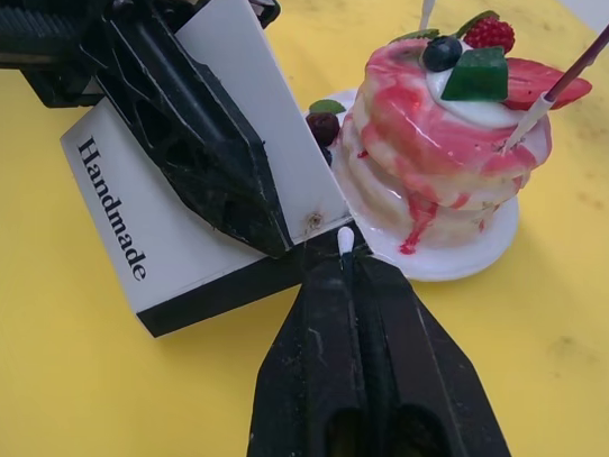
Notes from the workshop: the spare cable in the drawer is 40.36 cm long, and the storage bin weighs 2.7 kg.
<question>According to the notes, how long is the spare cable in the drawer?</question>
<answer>The spare cable is 40.36 cm long.</answer>
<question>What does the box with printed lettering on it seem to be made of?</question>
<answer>Cardboard or stiff paper</answer>
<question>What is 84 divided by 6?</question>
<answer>84 divided by 6 is 14.</answer>
<question>Say which is nearer to the lens: the small white plate at x=480, y=245 or the spot at x=345, y=240.</question>
<answer>Should be the spot at x=345, y=240.</answer>
<question>Compare the spot at x=351, y=270 with the spot at x=236, y=302: which one is closer to the camera?</question>
<answer>Closer: the spot at x=351, y=270</answer>
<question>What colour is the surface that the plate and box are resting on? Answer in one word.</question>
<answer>Yellow</answer>
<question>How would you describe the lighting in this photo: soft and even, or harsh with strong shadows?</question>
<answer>Soft and even</answer>
<question>Quick one: depth of the spot at x=234, y=217 in centimeters?</question>
<answer>It's roughly 10.7 centimetres from the lens.</answer>
<question>distance from camera to the spot at x=175, y=75 in centimeters?</question>
<answer>Looks like 10.3 centimetres.</answer>
